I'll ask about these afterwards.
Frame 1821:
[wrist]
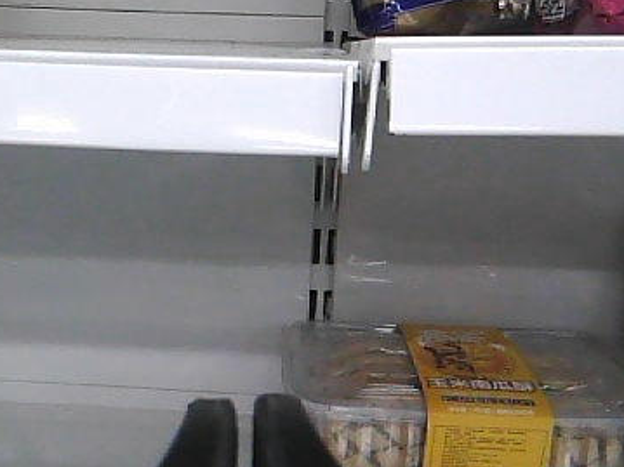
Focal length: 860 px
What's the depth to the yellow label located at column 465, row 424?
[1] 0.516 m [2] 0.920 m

[1]

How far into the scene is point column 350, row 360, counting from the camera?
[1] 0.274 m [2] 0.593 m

[2]

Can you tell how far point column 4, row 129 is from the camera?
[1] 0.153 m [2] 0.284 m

[2]

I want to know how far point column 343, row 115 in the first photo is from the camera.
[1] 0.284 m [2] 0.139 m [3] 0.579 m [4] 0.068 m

[1]

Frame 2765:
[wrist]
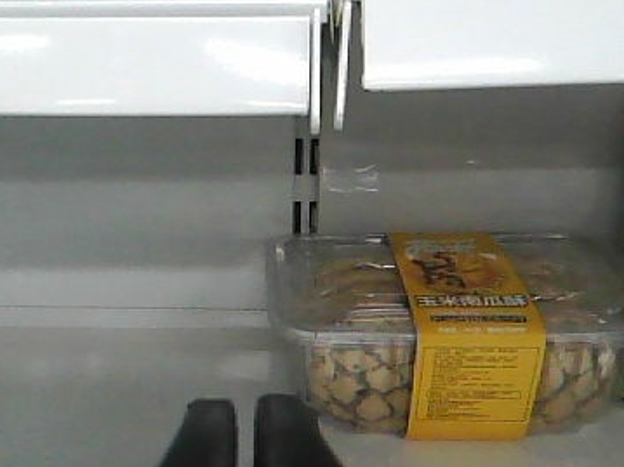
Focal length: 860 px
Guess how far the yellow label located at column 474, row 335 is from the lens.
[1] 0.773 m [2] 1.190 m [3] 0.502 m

[3]

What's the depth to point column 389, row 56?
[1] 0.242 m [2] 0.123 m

[1]

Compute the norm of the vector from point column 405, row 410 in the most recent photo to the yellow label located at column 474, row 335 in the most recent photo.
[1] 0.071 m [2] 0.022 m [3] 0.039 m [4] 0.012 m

[1]

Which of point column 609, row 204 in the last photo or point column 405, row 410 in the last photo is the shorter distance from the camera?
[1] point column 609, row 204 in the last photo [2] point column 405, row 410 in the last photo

[2]

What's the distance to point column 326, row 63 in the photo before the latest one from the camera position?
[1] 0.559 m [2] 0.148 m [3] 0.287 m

[3]

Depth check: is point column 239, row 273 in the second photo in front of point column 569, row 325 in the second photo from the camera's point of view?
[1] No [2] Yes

[1]

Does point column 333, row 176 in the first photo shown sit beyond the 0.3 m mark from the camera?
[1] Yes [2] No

[1]

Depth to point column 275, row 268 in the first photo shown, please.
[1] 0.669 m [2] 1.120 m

[1]

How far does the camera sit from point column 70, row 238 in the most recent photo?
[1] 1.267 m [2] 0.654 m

[2]

